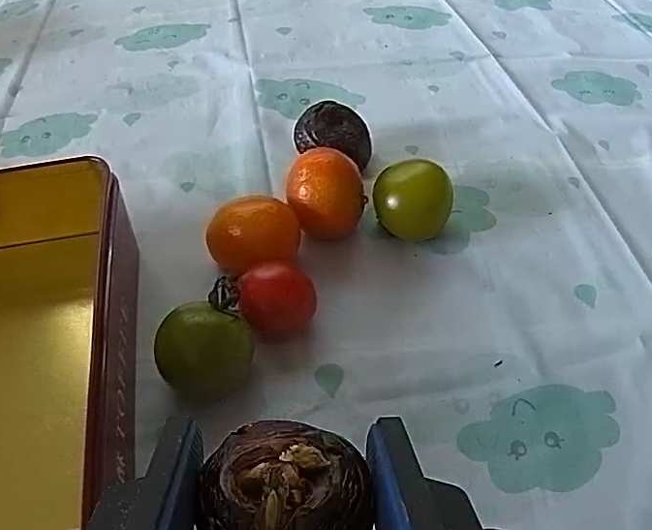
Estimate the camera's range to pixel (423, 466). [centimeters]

It's 20.2 centimeters away.

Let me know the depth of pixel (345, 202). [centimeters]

Approximately 25.5 centimeters.

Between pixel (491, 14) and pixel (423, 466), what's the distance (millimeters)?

Around 380 millimeters.

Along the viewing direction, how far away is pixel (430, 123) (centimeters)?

Approximately 33.7 centimeters.

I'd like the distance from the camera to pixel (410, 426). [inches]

I'd say 8.4 inches.

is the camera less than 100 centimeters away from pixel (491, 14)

Yes

